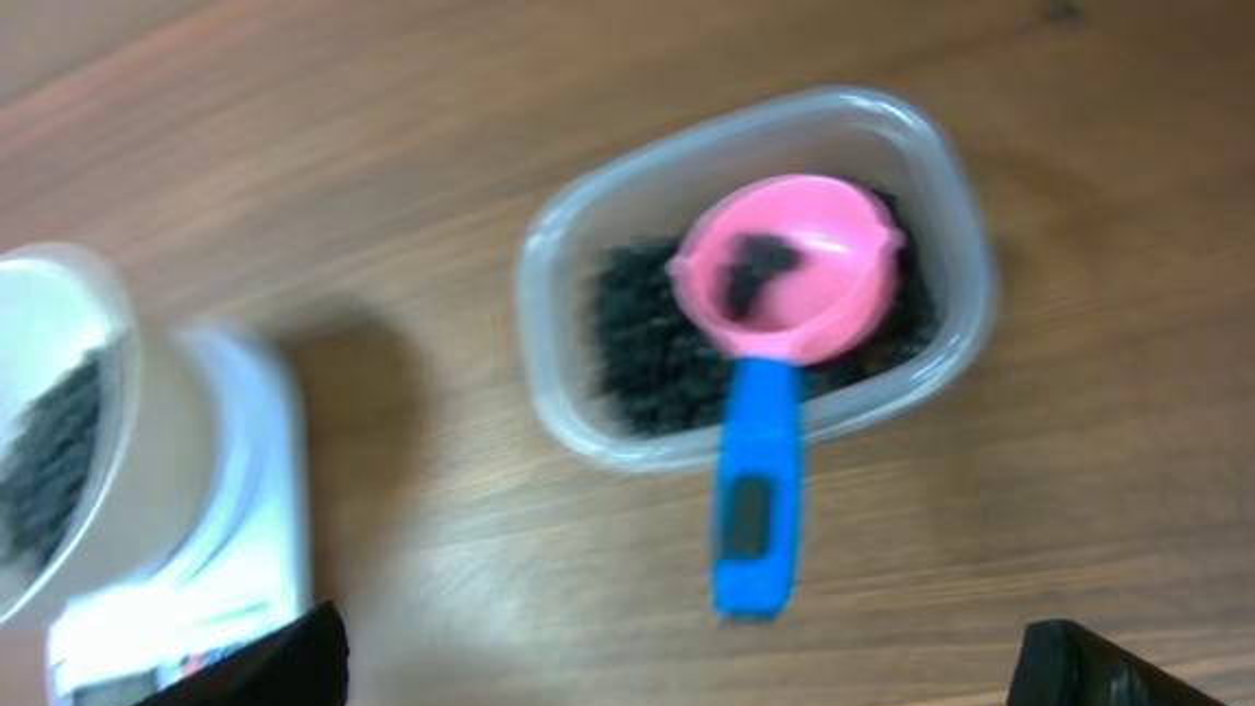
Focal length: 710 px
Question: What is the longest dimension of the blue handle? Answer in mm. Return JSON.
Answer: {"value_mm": 81}

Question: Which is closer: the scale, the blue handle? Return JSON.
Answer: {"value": "blue handle"}

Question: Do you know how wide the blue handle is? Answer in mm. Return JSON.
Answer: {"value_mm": 25}

